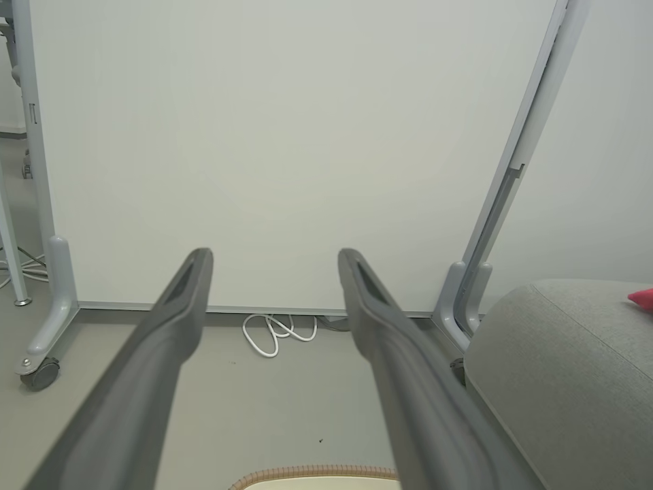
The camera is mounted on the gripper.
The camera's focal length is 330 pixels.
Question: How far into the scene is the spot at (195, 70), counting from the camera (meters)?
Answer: Approximately 0.571 meters

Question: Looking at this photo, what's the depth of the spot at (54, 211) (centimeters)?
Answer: Approximately 62.0 centimeters

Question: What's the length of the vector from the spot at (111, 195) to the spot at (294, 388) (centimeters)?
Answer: Approximately 56.8 centimeters

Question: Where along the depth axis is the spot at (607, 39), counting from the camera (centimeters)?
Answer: Approximately 71.9 centimeters

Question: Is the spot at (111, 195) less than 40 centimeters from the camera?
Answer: Nope

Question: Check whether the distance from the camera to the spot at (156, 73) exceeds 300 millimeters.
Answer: Yep

